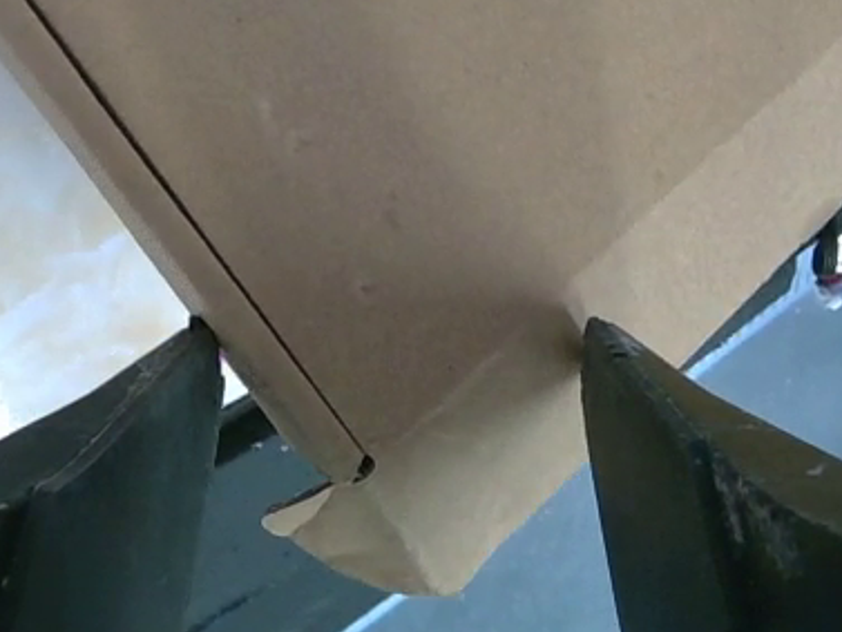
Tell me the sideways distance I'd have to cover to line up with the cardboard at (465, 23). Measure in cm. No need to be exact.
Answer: Roughly 1 centimeter to the right.
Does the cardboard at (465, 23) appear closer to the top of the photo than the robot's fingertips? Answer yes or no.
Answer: Yes.
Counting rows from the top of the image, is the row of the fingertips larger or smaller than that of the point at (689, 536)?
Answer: The row number is smaller for the fingertips.
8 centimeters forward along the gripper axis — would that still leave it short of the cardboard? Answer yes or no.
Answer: no
